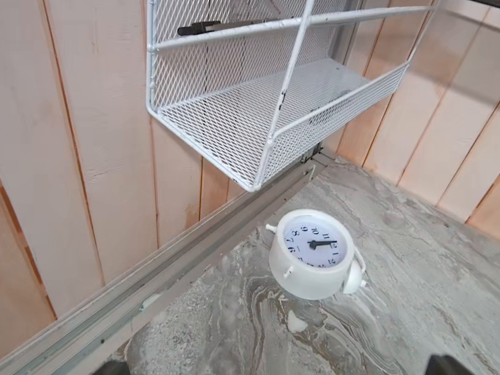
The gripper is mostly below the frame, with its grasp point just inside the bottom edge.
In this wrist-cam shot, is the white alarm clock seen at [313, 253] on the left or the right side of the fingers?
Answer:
right
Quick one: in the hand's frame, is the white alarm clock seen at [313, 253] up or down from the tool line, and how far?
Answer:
4.4in down
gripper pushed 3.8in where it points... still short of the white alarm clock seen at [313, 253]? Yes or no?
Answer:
yes
